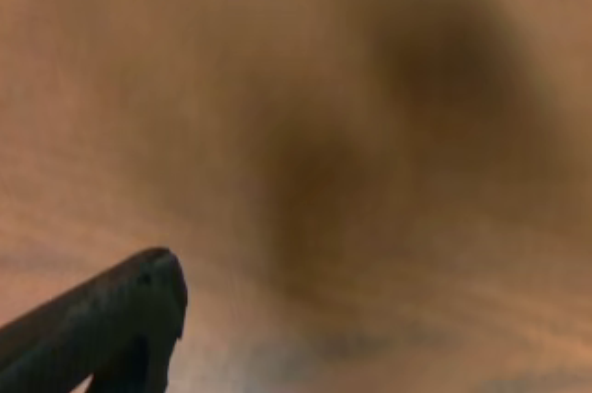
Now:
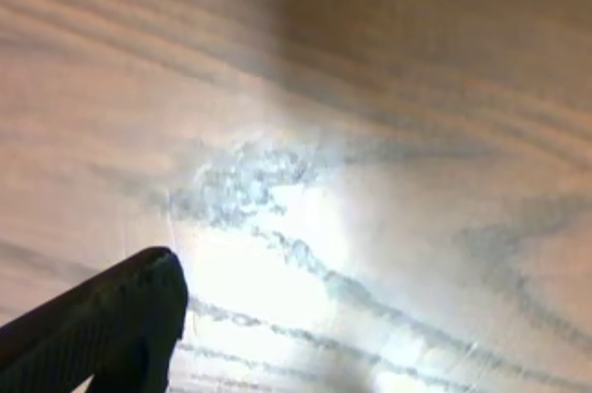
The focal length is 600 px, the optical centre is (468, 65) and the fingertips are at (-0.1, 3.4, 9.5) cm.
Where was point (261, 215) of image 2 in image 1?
out of view
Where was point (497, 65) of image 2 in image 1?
[446, 257]
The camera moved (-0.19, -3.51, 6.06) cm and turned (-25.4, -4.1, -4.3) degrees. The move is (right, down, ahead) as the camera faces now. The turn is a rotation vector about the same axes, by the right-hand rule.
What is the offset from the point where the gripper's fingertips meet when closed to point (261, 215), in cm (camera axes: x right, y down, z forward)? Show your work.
Match in image 1: out of view, so can't triangulate
Depth ≈ 20.2 cm
Right of the camera = (x - centre x) × depth / focal length = (261 - 468) × 20.2 / 600 = -7.0 cm
Down from the camera = (y - centre y) × depth / focal length = (215 - 65) × 20.2 / 600 = 5.0 cm
From the fingertips = (right, down, depth) - fingertips = (-7.0, 5.0, 20.2) - (-0.1, 3.4, 9.5) = (-6.9, 1.6, 10.7) cm
Between the fingers? no
